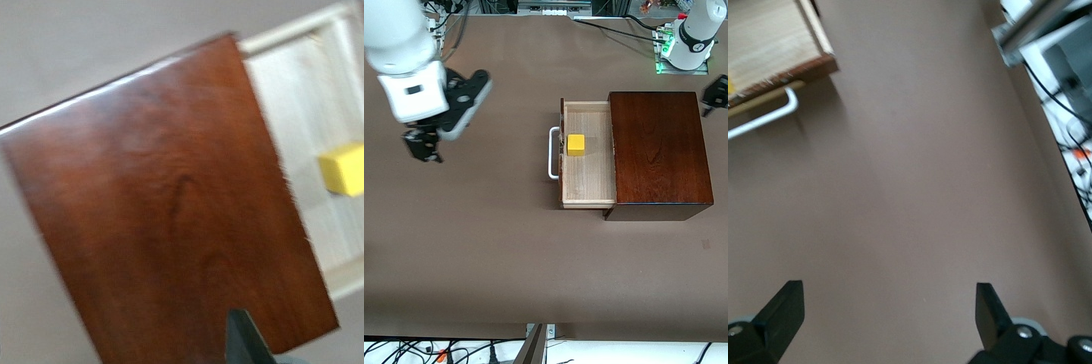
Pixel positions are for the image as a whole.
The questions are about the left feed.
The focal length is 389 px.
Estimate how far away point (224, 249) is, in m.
0.402
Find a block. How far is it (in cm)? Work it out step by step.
Position in the image: (353, 170)
Edges: (344, 144), (361, 194)
Size in the image = sqrt((361 - 344)^2 + (194 - 144)^2) = 53 px
Real size ≈ 6.4 cm
Distance from the camera = focal length * real size / size in the image = 389 * 6.4 / 53 = 47.0 cm
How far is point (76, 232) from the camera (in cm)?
38.9
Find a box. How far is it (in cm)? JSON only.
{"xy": [164, 227], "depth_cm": 39.4}
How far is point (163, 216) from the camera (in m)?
0.392
